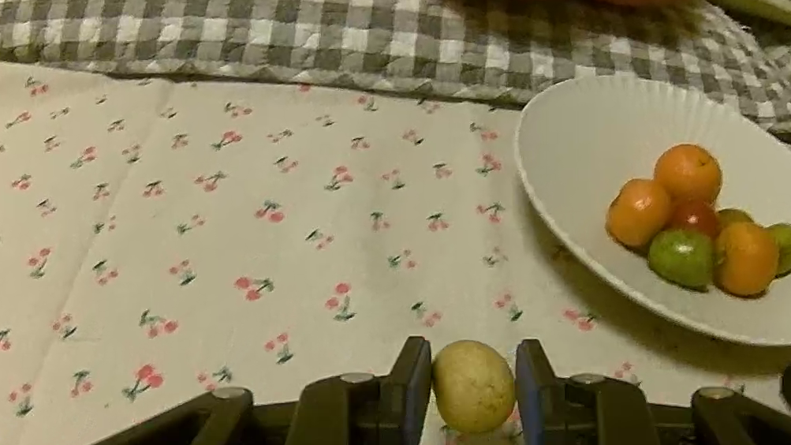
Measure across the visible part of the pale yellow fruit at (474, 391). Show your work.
Real span ≈ 2.5 cm
Edge pixels: (474, 340), (474, 435)
Apparent span = 435 − 340 = 95 px
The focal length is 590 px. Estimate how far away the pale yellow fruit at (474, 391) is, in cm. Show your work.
Distance = focal length × real span ÷ apparent span = 590 × 2.5 ÷ 95 = 15.5 cm
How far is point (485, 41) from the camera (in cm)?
37.5
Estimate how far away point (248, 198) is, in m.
0.282
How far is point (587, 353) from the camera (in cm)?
25.5
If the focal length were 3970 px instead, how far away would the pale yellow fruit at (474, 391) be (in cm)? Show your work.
Distance = focal length × real span ÷ apparent span = 3970 × 2.5 ÷ 95 = 104.5 cm
